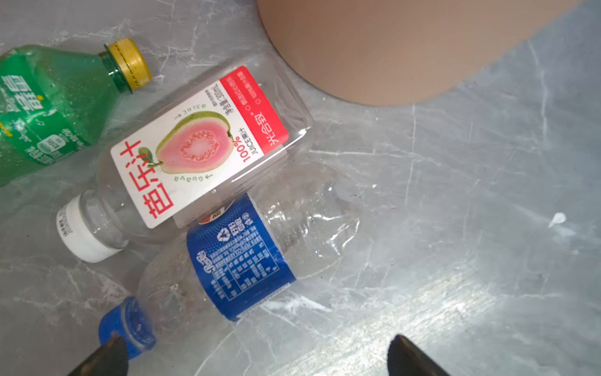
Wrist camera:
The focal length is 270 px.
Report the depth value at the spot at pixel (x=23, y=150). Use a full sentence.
The distance from the camera to the spot at pixel (x=23, y=150) is 13.8 cm.
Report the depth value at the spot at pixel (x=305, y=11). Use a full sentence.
The distance from the camera to the spot at pixel (x=305, y=11) is 15.7 cm.
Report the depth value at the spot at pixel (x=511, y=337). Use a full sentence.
The distance from the camera to the spot at pixel (x=511, y=337) is 20.3 cm.
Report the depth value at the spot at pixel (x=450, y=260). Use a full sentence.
The distance from the camera to the spot at pixel (x=450, y=260) is 20.5 cm.
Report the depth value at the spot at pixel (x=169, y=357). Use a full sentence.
The distance from the camera to the spot at pixel (x=169, y=357) is 17.0 cm.
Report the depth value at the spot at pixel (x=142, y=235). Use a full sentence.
The distance from the camera to the spot at pixel (x=142, y=235) is 14.0 cm.
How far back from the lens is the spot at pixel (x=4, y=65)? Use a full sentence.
In this image, the depth of the spot at pixel (x=4, y=65) is roughly 13.0 cm.
